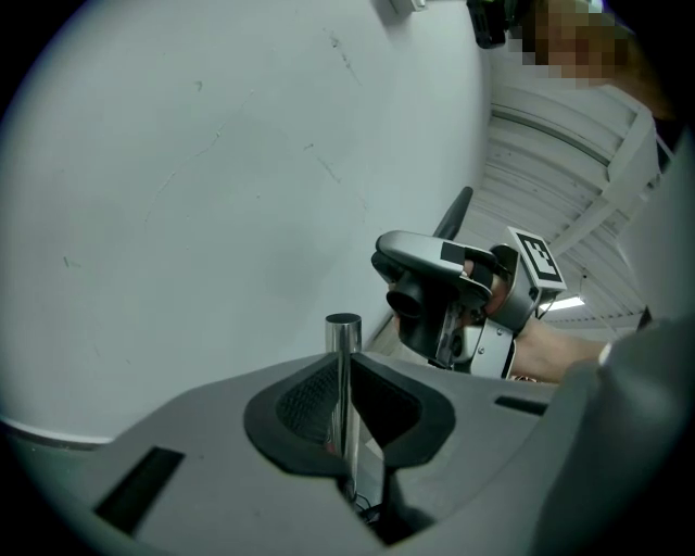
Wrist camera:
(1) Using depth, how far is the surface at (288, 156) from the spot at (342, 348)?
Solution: About 24.1 centimeters.
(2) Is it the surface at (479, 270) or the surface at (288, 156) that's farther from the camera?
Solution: Farther: the surface at (288, 156)
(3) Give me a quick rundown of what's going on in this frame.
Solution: A fisheye wrist view shows a gripper with dark textured fingers around a shiny upright metal cylinder. To the right, a person's hand is in a silver and black handheld device with a black-and-white marker on it. Behind them are a large scuffed white wall and a ceiling with beams and a light, and there's a pixelated patch at the top right.
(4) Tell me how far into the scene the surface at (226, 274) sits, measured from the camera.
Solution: Approximately 20.9 centimeters.
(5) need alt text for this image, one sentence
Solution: Fisheye view of gripper jaws around a shiny metal tube, with a hand-worn silver and black device nearby against a scuffed white wall.
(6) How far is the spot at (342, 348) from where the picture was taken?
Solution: Approximately 10.1 centimeters.
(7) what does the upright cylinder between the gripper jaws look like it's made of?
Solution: Shiny metal, probably chrome or steel
